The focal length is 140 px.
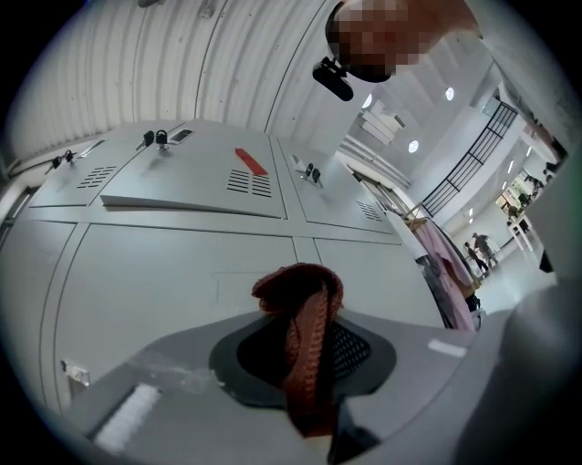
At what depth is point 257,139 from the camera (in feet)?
1.088

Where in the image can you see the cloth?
(300, 296)

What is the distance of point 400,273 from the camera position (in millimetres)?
202

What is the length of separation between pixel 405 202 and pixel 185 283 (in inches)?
162.43

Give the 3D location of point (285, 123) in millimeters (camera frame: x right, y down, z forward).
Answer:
(-53, -1068, 1147)

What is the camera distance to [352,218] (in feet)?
0.817

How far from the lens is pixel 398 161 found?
97.31 inches

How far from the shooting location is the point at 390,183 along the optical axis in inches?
116.41

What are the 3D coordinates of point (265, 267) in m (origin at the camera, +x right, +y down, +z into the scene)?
(-0.024, 0.033, 0.126)

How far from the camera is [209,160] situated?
0.193 meters

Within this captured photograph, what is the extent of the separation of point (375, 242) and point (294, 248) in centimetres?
17.0

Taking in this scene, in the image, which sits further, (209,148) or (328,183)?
(328,183)

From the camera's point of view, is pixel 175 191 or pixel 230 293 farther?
pixel 175 191

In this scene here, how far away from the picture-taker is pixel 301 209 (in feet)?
0.668

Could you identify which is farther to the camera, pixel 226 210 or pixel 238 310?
pixel 226 210

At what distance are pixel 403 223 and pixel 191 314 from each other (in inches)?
44.48

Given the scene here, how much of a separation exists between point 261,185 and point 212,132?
0.241 meters

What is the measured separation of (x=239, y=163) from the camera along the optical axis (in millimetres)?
219
